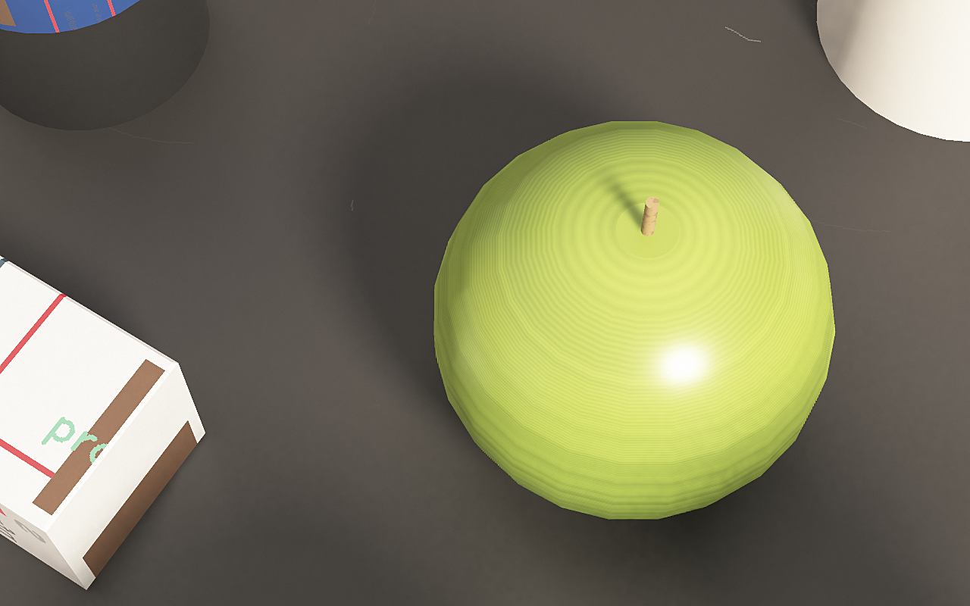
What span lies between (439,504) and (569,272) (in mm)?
79

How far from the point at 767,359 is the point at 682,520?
2.55 inches

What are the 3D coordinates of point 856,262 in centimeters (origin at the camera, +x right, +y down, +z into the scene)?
(8.7, -0.9, 39.3)

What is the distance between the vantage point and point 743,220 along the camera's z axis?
12.44 inches

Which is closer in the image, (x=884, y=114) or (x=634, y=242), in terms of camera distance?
(x=634, y=242)

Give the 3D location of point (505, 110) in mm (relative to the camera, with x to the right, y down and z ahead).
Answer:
(5, -47, 412)

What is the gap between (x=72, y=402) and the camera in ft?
1.10

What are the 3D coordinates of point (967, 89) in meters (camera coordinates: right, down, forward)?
(0.111, -0.049, 0.389)

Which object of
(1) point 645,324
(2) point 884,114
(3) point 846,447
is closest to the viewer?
(1) point 645,324

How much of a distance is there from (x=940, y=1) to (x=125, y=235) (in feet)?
0.63

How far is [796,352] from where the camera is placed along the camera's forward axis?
31.7cm

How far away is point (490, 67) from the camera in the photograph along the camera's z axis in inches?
16.45

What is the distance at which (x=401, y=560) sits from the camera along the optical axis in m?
0.36

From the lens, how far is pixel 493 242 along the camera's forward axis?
1.053 feet

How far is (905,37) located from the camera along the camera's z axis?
1.259 feet

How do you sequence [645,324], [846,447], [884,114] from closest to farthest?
[645,324], [846,447], [884,114]

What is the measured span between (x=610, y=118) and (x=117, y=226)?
0.12 m

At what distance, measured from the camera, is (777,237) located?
0.32 m

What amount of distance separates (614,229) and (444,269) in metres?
0.04

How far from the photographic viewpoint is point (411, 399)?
14.86 inches

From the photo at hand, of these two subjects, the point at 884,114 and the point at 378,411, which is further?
the point at 884,114

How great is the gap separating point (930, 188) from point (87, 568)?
0.21 meters

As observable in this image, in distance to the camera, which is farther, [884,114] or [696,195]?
[884,114]
